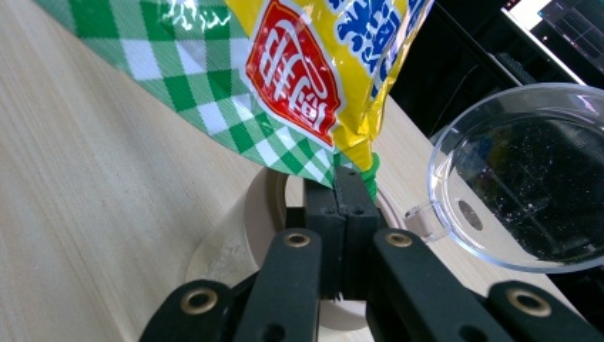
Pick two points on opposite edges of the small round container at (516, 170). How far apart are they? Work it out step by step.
Actual span ≈ 7.8 cm
Opposite edges: (515, 89), (515, 268)
Span in pixels = 268 − 89 = 179 px
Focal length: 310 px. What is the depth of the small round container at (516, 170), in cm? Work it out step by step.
Depth = focal length × actual span ÷ span in pixels = 310 × 7.8 ÷ 179 = 13.5 cm
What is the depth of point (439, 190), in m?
0.152
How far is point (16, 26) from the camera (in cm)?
20.4
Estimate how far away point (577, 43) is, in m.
1.278
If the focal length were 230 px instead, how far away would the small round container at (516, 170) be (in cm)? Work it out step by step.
Depth = focal length × actual span ÷ span in pixels = 230 × 7.8 ÷ 179 = 10.0 cm
